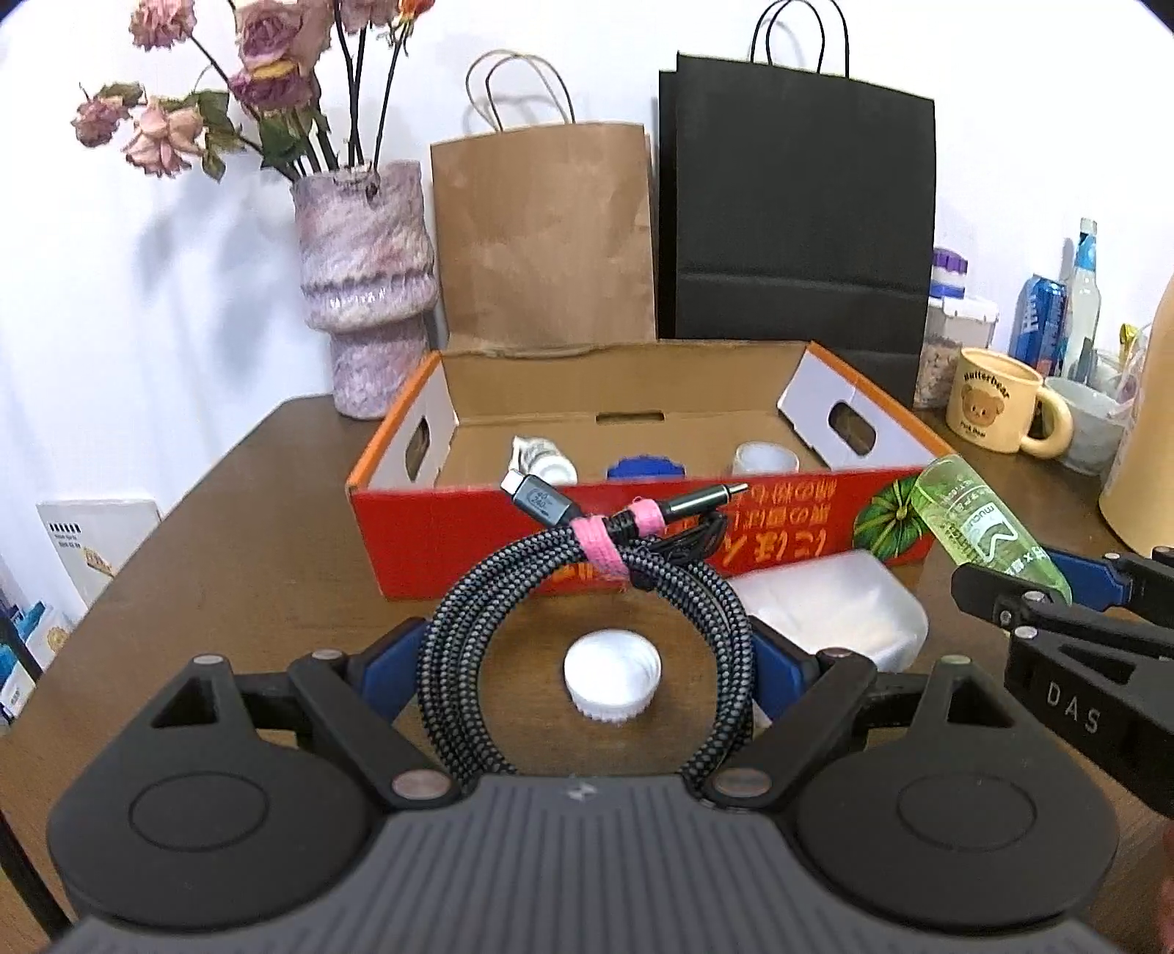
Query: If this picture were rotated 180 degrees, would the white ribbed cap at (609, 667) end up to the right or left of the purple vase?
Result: left
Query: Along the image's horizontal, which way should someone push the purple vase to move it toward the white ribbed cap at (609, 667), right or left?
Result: right
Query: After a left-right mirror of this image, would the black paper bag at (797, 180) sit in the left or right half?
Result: left
